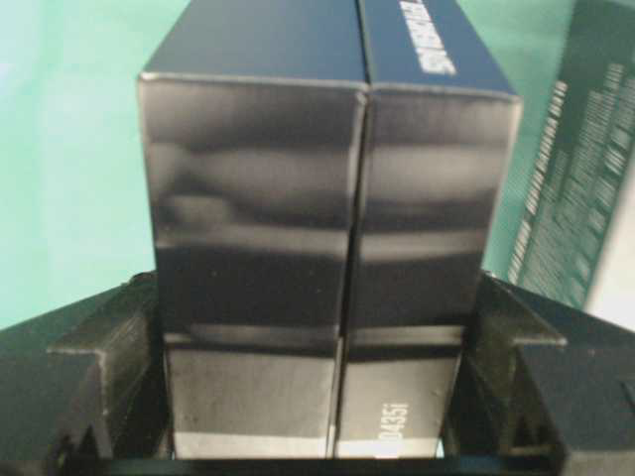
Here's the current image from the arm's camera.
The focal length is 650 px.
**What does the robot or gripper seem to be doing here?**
Gripping a dark box

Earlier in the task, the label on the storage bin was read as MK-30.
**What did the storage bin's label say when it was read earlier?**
The storage bin's label said MK-30.

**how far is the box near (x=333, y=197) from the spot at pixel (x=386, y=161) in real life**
approx. 0.9 centimetres

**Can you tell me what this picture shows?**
A dark, box-like object with white lettering fills the middle of the view between black gripper parts, with a blurry pale green surface behind it.

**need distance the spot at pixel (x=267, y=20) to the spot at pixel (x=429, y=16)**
approx. 3.1 centimetres

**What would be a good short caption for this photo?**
A dark box up close at a black gripper.

